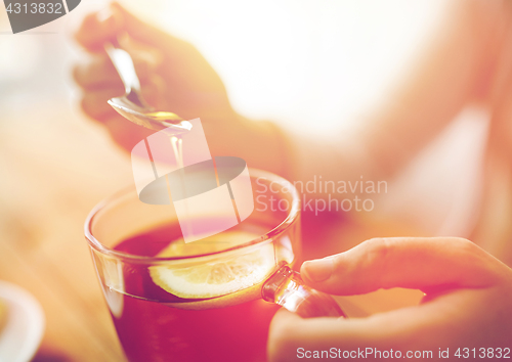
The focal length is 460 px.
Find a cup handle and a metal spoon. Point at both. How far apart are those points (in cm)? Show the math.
Cup handle: at (298, 296), depth ≈ 14.4 cm
Metal spoon: at (136, 99), depth ≈ 20.5 cm
Offset across the image ≈ 9.9 cm
Depth offset = 20.5 - 14.4 = 6.1 cm
Straight-line distance = √(offset across the image² + depth offset²) = √(9.9² + 6.1²) = 11.6 cm
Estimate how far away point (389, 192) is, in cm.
25.8
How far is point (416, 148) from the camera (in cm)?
24.5
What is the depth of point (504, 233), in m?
0.249
